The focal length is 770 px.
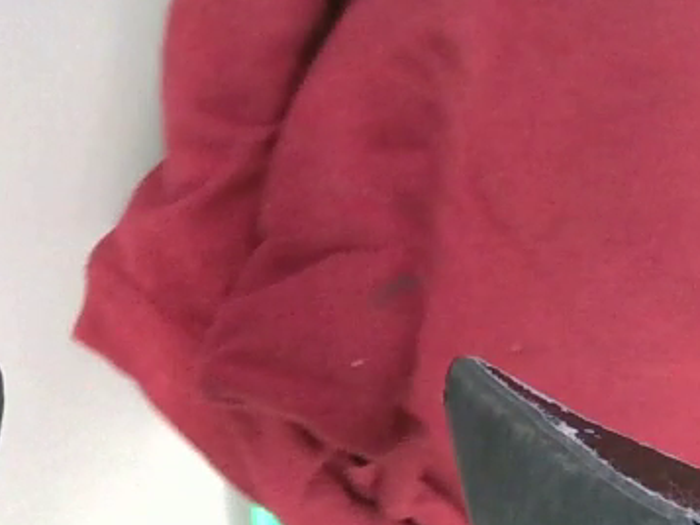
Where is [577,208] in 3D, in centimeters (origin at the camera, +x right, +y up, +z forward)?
(6.7, 1.6, 24.3)

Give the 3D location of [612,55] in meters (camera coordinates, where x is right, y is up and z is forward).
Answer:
(0.077, 0.061, 0.241)

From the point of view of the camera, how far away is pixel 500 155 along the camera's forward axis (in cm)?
23.5

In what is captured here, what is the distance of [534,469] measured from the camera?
4.36 inches

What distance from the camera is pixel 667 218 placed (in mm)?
249

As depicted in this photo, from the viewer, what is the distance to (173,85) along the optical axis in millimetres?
178

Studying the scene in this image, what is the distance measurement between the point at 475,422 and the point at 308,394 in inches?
1.54

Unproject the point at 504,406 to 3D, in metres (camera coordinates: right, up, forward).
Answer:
(0.024, -0.022, 0.124)

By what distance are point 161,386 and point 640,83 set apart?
167mm

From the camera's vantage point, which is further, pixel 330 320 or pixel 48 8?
pixel 48 8

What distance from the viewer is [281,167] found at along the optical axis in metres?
0.170

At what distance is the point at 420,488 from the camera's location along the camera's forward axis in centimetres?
21.8

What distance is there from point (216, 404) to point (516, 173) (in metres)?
0.119

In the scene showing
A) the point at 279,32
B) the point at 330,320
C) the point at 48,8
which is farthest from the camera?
the point at 48,8

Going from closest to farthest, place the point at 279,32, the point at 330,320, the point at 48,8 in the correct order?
the point at 330,320
the point at 279,32
the point at 48,8

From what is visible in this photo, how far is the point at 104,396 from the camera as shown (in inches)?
9.40

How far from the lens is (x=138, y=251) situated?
189 mm

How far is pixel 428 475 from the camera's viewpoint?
0.744 ft

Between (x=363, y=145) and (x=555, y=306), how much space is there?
0.100 meters

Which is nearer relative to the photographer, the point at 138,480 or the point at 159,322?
the point at 159,322

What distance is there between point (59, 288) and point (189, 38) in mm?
100

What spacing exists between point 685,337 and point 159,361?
16.5 centimetres

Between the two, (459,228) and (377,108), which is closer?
(377,108)
